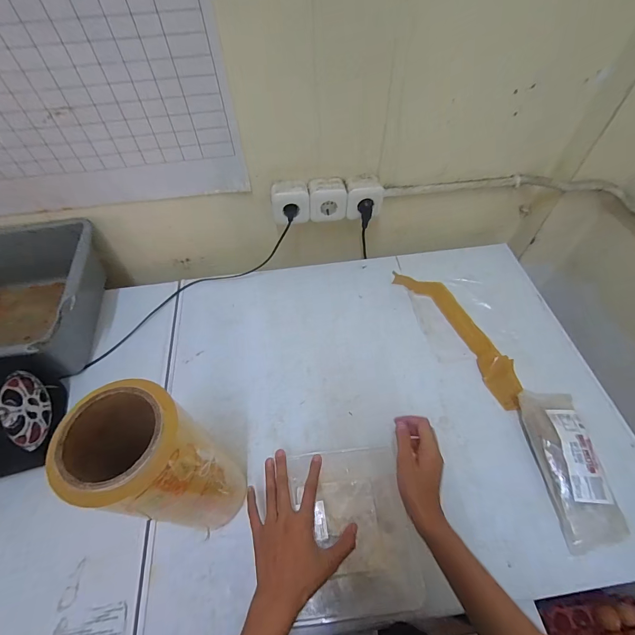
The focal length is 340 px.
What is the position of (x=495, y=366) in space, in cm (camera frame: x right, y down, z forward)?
(33.7, 9.2, 63.8)

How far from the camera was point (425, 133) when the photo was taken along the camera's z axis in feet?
2.34

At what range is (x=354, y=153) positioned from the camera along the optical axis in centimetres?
70.6

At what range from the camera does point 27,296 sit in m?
0.80

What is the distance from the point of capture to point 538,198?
832 millimetres

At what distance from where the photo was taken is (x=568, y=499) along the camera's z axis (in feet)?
1.65

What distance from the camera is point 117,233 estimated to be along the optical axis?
780mm

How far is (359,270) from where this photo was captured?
32.24 inches

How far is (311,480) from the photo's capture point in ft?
1.56

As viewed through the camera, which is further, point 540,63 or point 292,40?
point 540,63

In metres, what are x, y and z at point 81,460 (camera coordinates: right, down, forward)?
(-0.213, 0.129, 0.304)

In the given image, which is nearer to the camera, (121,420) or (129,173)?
(121,420)

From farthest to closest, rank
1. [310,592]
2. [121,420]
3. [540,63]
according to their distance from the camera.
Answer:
[540,63], [310,592], [121,420]

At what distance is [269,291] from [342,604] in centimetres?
57.4

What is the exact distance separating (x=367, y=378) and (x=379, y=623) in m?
0.35

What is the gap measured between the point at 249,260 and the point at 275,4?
50.8 centimetres

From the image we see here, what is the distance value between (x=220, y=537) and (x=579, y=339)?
108.9cm

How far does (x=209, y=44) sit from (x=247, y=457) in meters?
0.67

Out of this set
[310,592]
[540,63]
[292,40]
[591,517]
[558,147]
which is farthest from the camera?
[558,147]

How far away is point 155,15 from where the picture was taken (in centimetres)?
49.3

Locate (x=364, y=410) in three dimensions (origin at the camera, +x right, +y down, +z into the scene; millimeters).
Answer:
(85, 169, 613)

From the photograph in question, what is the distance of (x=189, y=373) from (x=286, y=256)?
0.40 meters

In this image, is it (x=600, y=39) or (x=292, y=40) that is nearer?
(x=292, y=40)
